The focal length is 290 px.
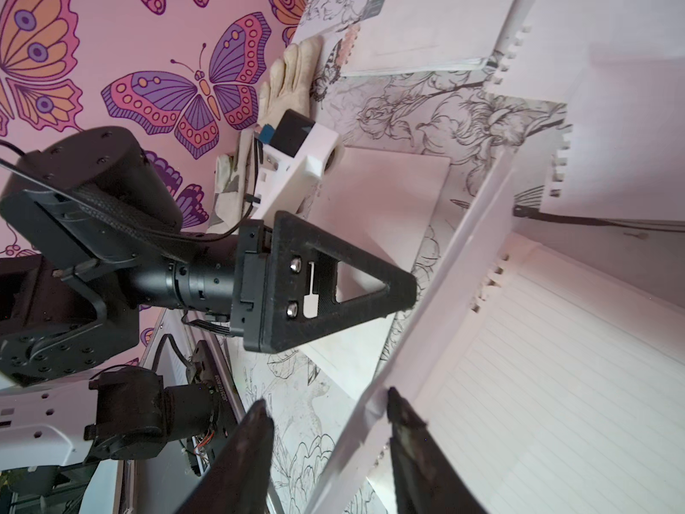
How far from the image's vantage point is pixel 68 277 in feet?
0.520

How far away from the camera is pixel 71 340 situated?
0.565 feet

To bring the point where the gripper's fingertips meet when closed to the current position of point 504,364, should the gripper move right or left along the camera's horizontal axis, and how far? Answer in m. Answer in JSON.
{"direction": "right", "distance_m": 0.111}

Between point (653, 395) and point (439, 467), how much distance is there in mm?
158

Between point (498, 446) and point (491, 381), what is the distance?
0.118ft

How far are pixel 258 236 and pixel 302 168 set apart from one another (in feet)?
0.215

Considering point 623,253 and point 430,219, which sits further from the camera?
point 430,219

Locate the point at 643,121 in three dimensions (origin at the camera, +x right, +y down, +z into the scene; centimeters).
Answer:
(17.1, -7.2, 17.3)

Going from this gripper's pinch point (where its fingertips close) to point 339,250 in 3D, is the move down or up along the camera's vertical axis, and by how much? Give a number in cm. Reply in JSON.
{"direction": "up", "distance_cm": 5.2}

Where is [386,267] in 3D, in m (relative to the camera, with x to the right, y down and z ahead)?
(0.022, 0.005, 0.150)

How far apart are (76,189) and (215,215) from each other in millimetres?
447

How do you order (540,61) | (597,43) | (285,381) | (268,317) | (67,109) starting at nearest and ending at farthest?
(268,317) < (597,43) < (540,61) < (285,381) < (67,109)

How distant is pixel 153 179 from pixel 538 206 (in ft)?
0.799

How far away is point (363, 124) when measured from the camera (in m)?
0.324

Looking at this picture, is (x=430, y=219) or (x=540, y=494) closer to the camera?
(x=540, y=494)

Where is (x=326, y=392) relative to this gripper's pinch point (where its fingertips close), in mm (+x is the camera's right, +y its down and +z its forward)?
(-12, 77, 194)

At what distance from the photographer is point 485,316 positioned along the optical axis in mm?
209

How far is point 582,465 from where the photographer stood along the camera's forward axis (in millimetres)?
166

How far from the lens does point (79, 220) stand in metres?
0.143

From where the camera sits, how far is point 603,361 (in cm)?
16.8

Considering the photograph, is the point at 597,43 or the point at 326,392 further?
the point at 326,392

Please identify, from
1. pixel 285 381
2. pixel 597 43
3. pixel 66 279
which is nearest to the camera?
pixel 66 279

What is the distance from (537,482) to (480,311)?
0.095m

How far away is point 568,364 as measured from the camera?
6.95 inches

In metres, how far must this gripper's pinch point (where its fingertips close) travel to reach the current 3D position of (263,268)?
0.082

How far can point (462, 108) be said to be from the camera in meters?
0.249

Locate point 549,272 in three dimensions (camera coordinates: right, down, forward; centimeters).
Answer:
(13.1, 0.9, 19.0)
